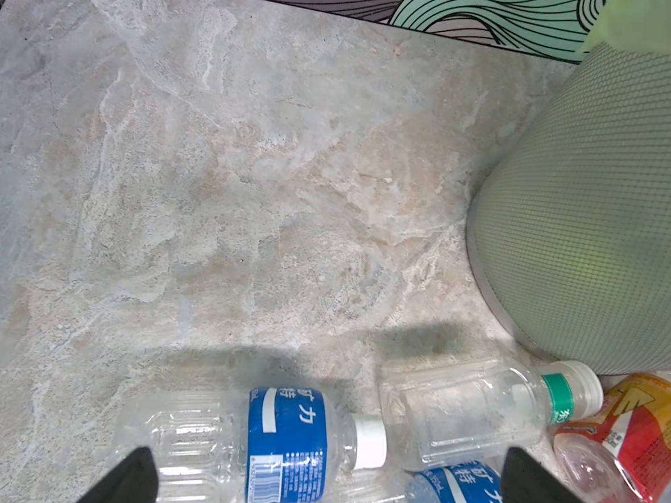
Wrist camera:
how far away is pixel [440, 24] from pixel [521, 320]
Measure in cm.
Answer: Around 36.2 cm
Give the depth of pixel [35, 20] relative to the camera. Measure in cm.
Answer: Around 35.4 cm
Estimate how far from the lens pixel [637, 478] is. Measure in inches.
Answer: Around 10.4 in
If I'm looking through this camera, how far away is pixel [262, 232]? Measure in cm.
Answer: Around 32.6 cm
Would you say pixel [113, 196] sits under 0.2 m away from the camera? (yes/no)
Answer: No
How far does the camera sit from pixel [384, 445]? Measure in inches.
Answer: Around 10.0 in
